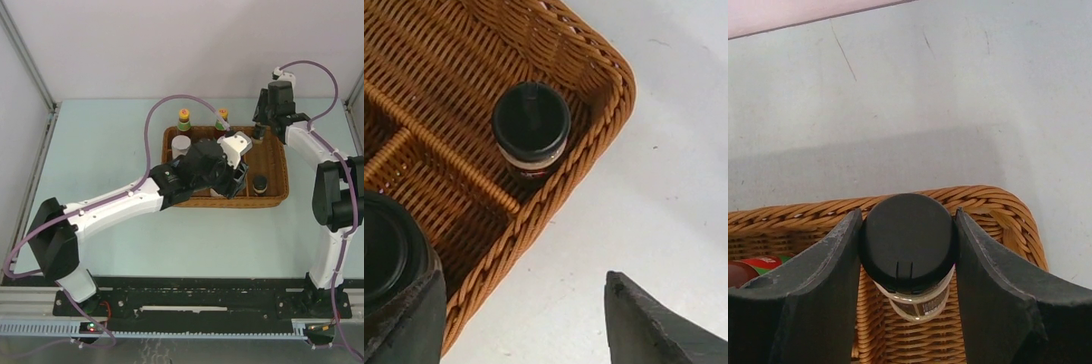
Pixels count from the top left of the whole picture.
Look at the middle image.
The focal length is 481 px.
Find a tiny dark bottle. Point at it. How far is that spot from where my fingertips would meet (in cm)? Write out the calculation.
Where the fingertips would meet: at (524, 281), depth ~ 14.9 cm
Tiny dark bottle: at (532, 127), depth ~ 24.7 cm
Ahead = object depth - fingertip depth = 24.7 - 14.9 = 9.8 cm
Right of the fingertips ~ 0.3 cm
Down from the fingertips ~ -6.7 cm
Distance = sqrt(ahead**2 + right**2 + down**2) = sqrt(9.8**2 + 0.3**2 + (-6.7)**2) = 11.9 cm
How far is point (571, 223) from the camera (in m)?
0.359
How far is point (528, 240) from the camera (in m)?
0.290
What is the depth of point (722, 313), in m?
0.358
